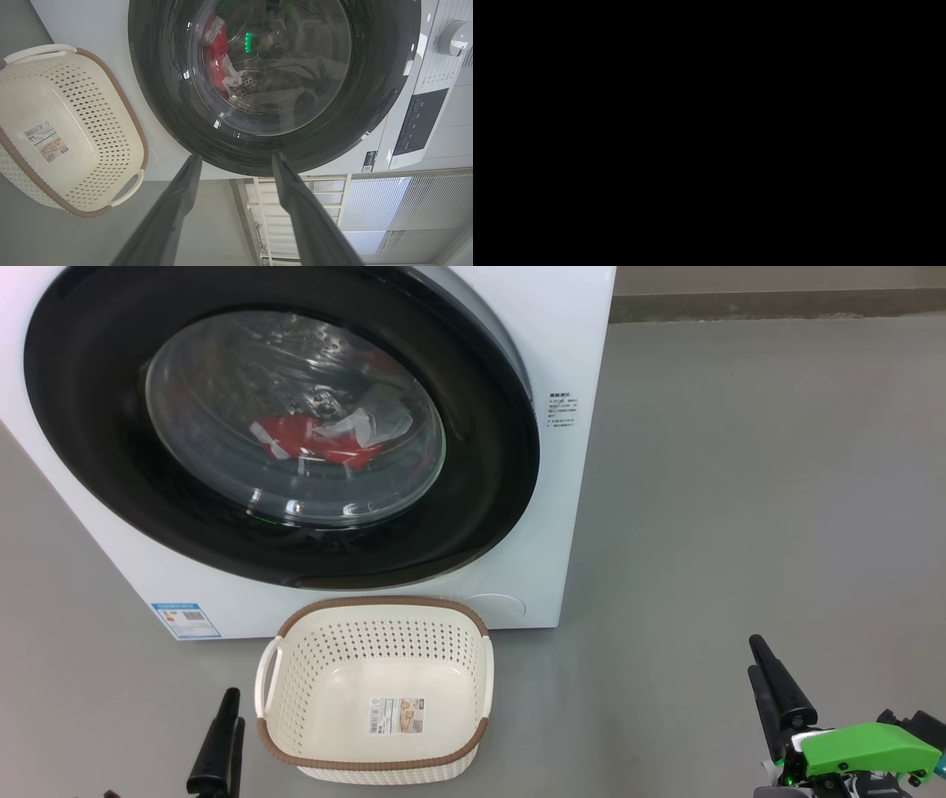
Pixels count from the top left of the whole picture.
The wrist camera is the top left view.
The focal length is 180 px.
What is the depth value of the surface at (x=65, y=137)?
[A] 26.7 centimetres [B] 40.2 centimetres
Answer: B
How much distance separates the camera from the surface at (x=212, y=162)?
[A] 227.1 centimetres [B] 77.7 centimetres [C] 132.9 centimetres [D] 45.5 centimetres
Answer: D
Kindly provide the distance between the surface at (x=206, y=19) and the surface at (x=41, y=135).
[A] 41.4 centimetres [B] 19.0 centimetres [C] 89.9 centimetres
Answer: A
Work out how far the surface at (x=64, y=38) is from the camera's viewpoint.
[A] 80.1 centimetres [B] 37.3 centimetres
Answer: B
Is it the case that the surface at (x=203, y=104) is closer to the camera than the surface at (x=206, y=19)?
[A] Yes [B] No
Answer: B
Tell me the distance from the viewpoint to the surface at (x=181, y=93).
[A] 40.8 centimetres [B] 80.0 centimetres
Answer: A
